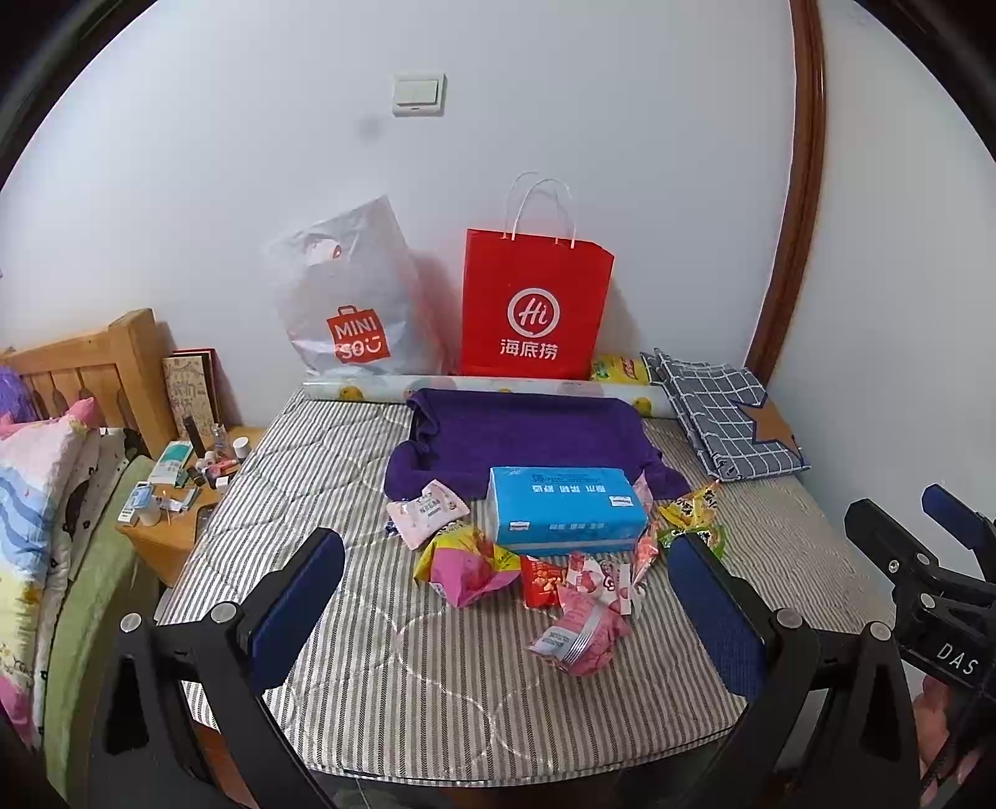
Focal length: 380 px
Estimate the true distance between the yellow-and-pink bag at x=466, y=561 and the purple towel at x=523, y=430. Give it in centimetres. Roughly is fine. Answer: 31 centimetres
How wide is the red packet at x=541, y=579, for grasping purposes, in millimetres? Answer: 36 millimetres
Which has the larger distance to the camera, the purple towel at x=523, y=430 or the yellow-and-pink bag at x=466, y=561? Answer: the purple towel
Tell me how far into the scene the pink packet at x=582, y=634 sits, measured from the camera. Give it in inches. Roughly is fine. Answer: 10 inches
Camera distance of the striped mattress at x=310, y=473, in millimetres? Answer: 448 millimetres
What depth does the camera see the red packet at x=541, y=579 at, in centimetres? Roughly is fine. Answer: 33 centimetres
